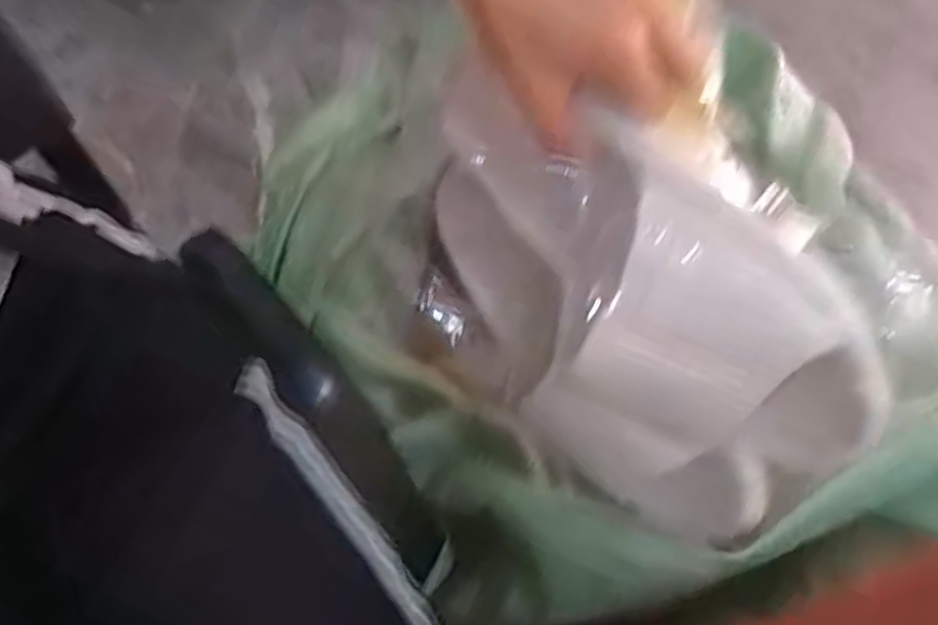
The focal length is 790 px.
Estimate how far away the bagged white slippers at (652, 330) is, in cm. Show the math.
Opposite edges: (442, 120), (887, 418)
True size ≈ 31.8 cm
Apparent size = √((887 - 442)² + (418 - 120)²) = 536 px
Distance = focal length · true size / apparent size = 790 · 31.8 / 536 = 46.9 cm
